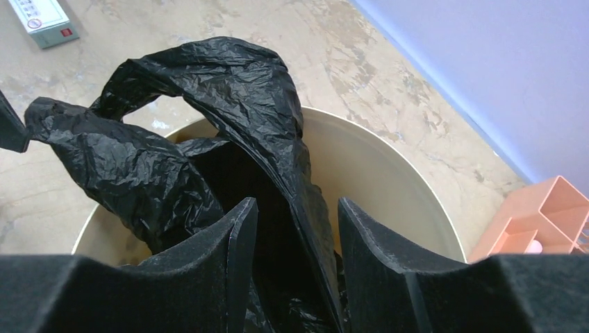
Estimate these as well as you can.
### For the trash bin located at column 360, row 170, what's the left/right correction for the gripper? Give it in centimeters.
right: 5.0

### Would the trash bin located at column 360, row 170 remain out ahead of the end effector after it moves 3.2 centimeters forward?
yes

